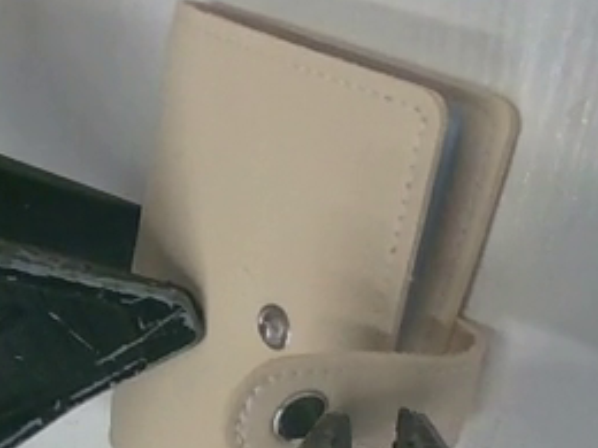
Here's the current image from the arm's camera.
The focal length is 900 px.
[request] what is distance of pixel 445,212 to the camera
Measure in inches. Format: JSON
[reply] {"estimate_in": 6.6}
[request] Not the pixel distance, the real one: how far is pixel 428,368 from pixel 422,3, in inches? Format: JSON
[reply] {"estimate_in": 2.7}
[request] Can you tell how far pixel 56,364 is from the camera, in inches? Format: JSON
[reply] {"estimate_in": 6.9}
